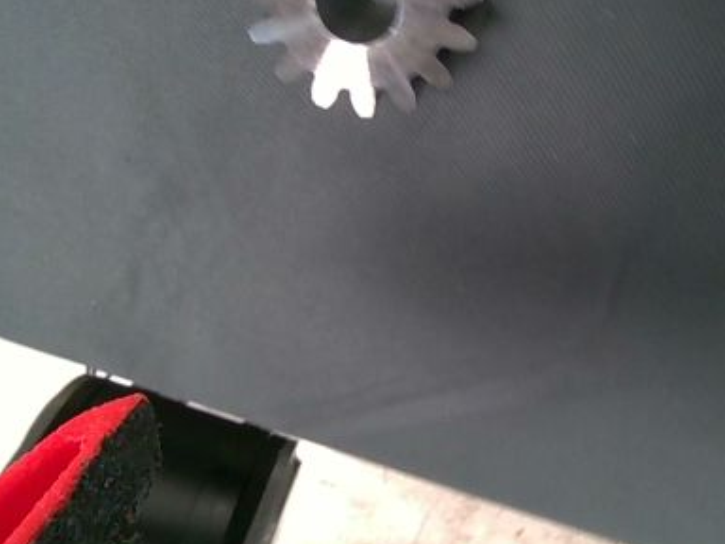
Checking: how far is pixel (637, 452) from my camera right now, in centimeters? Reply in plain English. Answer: Estimated at 20.0 centimeters.
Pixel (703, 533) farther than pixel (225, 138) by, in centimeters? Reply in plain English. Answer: Pixel (703, 533) is farther by 4.3 centimeters.
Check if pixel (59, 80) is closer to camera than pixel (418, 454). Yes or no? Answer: yes
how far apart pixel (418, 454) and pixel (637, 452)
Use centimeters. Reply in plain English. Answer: I get 6.4 centimeters.
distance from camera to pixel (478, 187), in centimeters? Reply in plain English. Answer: That's 16.4 centimeters.
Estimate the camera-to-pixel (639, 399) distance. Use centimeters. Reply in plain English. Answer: I'd estimate 18.9 centimeters.
